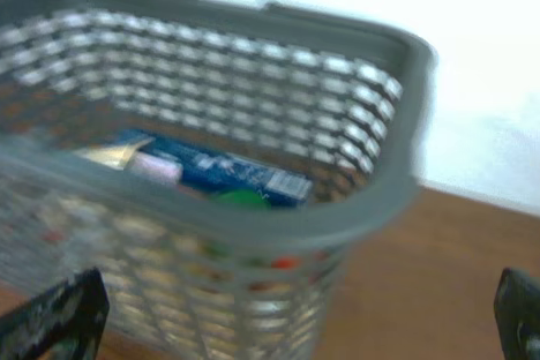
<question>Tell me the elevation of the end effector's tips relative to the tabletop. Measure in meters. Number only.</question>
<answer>0.303</answer>
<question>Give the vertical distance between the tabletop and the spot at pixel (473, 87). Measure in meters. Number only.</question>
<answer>0.180</answer>
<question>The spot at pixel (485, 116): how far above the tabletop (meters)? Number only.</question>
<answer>0.142</answer>
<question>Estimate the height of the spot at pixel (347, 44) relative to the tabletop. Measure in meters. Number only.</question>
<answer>0.258</answer>
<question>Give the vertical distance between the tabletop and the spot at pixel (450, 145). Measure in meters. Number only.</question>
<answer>0.083</answer>
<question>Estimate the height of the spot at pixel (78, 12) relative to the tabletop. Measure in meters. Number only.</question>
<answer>0.242</answer>
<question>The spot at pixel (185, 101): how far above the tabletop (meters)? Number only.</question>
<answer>0.145</answer>
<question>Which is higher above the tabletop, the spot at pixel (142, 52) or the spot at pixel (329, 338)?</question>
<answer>spot at pixel (142, 52)</answer>
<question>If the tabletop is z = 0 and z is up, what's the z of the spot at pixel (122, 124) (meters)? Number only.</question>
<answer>0.091</answer>
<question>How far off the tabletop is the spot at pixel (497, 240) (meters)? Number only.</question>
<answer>0.000</answer>
